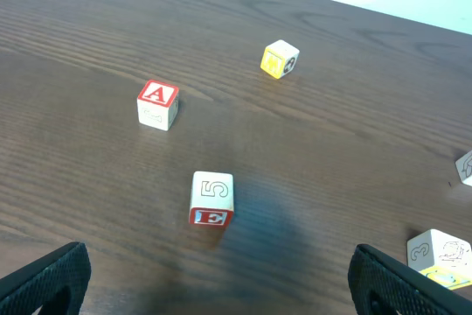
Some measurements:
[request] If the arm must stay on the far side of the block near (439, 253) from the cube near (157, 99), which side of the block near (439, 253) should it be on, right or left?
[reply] Right
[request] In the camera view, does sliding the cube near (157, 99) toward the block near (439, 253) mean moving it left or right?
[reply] Right
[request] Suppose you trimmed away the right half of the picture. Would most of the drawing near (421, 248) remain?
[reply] No
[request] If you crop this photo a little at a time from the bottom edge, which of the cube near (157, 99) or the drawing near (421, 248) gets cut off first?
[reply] The drawing
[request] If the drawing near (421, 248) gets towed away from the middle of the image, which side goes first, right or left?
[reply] Right
